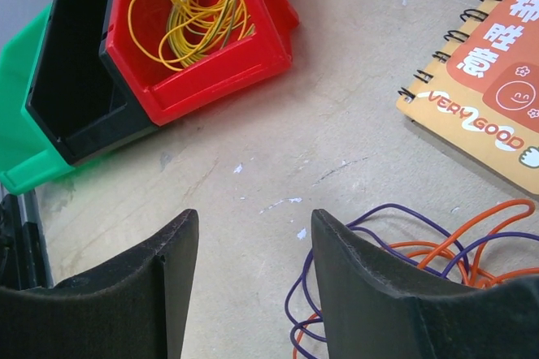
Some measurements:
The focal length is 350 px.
In this photo, the way the spiral notebook must go, left or right, to reach the green bin located at [15, 149] is left.
Left/right direction to push the spiral notebook to the black bin located at [84, 109]: left.
the spiral notebook is the destination; in depth from the camera, the green bin located at [15, 149] goes closer
In distance from the camera, the spiral notebook compared with the black bin located at [84, 109] is closer.
